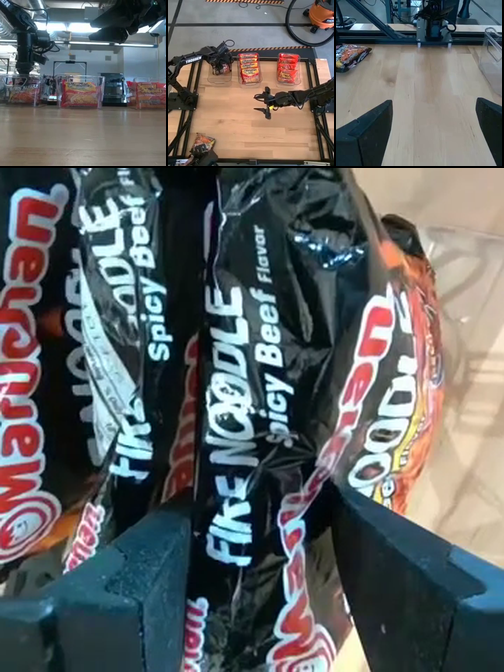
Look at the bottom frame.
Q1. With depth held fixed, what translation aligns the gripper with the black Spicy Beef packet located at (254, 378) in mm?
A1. left: 4mm and up: 36mm

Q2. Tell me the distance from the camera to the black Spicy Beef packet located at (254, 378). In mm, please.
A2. ~80mm

